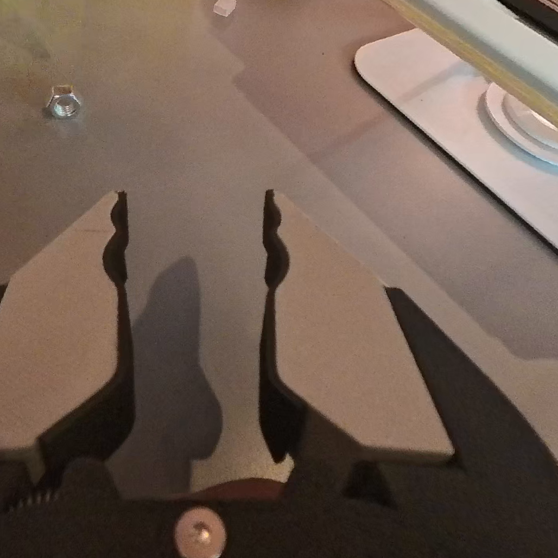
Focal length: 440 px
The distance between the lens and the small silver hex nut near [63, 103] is 0.209 metres.
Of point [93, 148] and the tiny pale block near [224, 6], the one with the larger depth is the tiny pale block near [224, 6].
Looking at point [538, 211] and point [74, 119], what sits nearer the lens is point [74, 119].
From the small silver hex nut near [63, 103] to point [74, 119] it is 0.009 metres.
